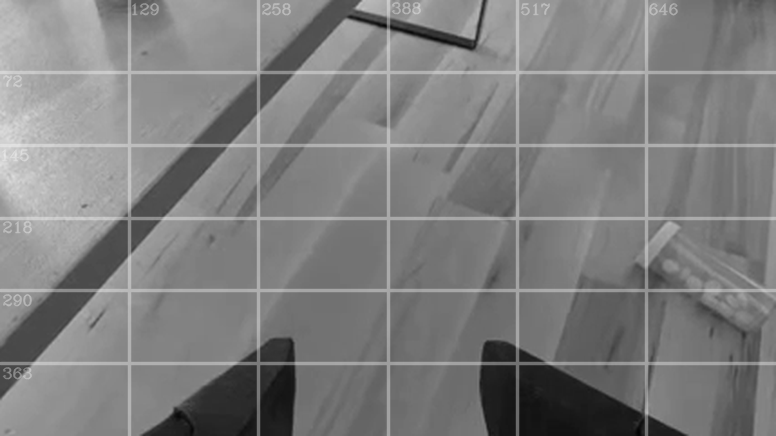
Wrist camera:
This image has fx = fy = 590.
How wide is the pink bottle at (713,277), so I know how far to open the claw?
2.4 cm

